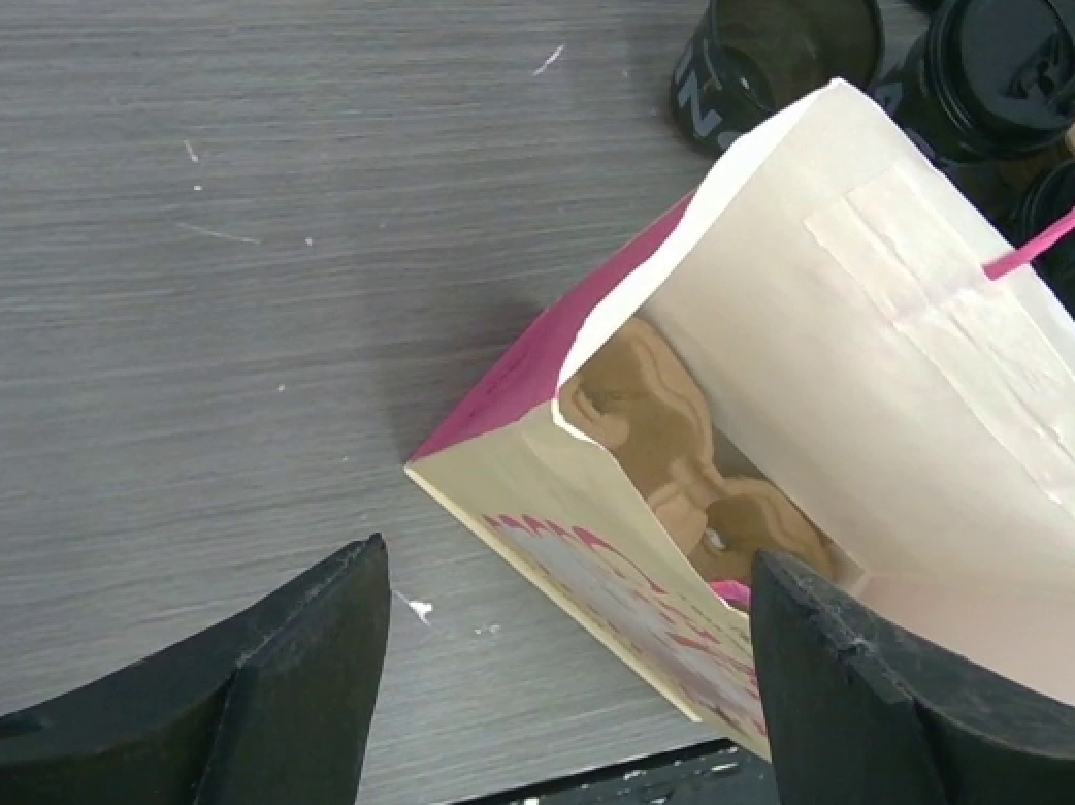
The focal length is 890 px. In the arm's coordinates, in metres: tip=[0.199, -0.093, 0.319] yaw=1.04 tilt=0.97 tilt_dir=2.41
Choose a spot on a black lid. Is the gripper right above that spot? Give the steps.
Black lid: at (1022, 56)
Spot straight below the gripper: (403, 533)
Error right in the picture ~ 0.284 m
Error up in the picture ~ 0.232 m
Picture right, in the arm's axes = (cos(yaw), sin(yaw)) = (cos(1.04), sin(1.04)) = (0.506, 0.862)
Picture up, in the arm's axes = (-sin(yaw), cos(yaw)) = (-0.862, 0.506)
Move = error right * picture right + error up * picture up = 0.284 * (0.506, 0.862) + 0.232 * (-0.862, 0.506) = (-0.056, 0.362) m
Goal = tip + move = (0.199, -0.093) + (-0.056, 0.362) = (0.143, 0.269) m
Length of the move = sqrt((-0.056)**2 + 0.362**2) = 0.366 m
Lined up (within 0.02 m)? 0.366 >= 0.02, so no
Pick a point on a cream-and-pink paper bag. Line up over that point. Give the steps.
Cream-and-pink paper bag: at (906, 378)
Spot straight below the gripper: (403, 533)
Error right in the picture ~ 0.141 m
Error up in the picture ~ 0.052 m
Picture right, in the arm's axes = (cos(yaw), sin(yaw)) = (cos(1.04), sin(1.04)) = (0.506, 0.862)
Picture up, in the arm's axes = (-sin(yaw), cos(yaw)) = (-0.862, 0.506)
Move = error right * picture right + error up * picture up = 0.141 * (0.506, 0.862) + 0.052 * (-0.862, 0.506) = (0.027, 0.148) m
Goal = tip + move = (0.199, -0.093) + (0.027, 0.148) = (0.226, 0.055) m
Length of the move = sqrt(0.027**2 + 0.148**2) = 0.150 m
Lined up to begin with (within 0.02 m)? 0.150 >= 0.02, so no
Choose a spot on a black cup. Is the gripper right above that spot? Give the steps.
Black cup: at (985, 93)
Spot straight below the gripper: (403, 533)
Error right in the picture ~ 0.259 m
Error up in the picture ~ 0.208 m
Picture right, in the arm's axes = (cos(yaw), sin(yaw)) = (cos(1.04), sin(1.04)) = (0.506, 0.862)
Picture up, in the arm's axes = (-sin(yaw), cos(yaw)) = (-0.862, 0.506)
Move = error right * picture right + error up * picture up = 0.259 * (0.506, 0.862) + 0.208 * (-0.862, 0.506) = (-0.048, 0.329) m
Goal = tip + move = (0.199, -0.093) + (-0.048, 0.329) = (0.151, 0.236) m
Length of the move = sqrt((-0.048)**2 + 0.329**2) = 0.332 m
Lined up (within 0.02 m)? 0.332 >= 0.02, so no
